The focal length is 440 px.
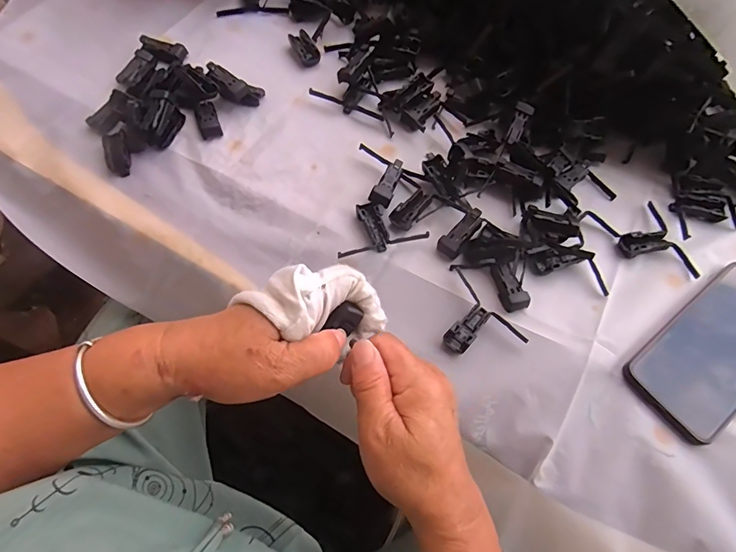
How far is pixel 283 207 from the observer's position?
0.42m

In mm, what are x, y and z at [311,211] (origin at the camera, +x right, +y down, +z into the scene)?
(-54, -61, 417)

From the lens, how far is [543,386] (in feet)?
1.14

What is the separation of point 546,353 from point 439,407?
0.481ft

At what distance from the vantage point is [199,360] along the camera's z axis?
0.784 ft

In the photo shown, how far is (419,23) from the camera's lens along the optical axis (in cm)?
49.4

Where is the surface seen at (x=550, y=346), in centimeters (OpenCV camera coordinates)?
(14.9, 5.8, 36.1)

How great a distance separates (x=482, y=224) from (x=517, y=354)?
0.12 metres

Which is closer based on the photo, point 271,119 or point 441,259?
point 441,259

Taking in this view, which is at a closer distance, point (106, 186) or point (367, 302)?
point (367, 302)

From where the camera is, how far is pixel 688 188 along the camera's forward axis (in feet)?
1.43

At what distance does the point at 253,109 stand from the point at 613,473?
0.46 metres

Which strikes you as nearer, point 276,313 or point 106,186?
point 276,313

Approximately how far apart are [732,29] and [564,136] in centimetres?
14.4

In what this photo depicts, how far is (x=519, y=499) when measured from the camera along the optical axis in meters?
0.33

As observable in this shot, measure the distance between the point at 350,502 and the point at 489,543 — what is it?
25.1cm

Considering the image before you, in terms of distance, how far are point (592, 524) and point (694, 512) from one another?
72mm

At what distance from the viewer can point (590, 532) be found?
316 millimetres

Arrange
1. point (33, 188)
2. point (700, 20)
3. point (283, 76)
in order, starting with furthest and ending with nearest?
point (283, 76), point (33, 188), point (700, 20)

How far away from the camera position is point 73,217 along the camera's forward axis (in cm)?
40.7

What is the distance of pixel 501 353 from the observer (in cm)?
36.1

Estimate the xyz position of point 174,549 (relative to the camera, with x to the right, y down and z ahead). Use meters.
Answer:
(-0.106, 0.149, 0.241)

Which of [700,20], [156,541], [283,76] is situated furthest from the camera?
[283,76]
